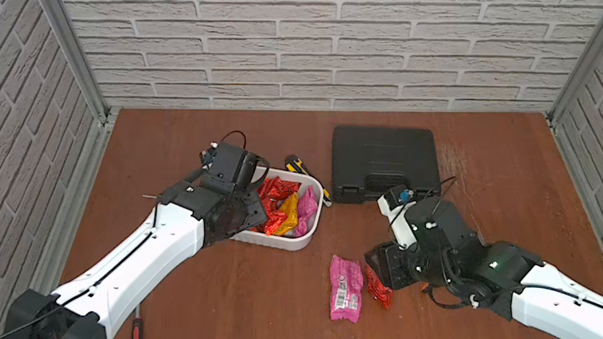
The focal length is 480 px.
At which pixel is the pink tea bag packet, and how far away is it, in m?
(346, 274), 0.912 m
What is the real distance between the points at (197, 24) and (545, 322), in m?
0.889
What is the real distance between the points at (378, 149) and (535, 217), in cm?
37.2
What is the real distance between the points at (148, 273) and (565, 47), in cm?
105.3
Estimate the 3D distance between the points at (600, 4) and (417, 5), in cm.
38.8
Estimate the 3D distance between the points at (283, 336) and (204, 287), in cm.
18.3
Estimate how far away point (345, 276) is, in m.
0.910
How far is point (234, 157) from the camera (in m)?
0.667
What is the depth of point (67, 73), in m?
1.114
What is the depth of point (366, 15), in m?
1.055
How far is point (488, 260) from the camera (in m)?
0.583
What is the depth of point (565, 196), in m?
1.083
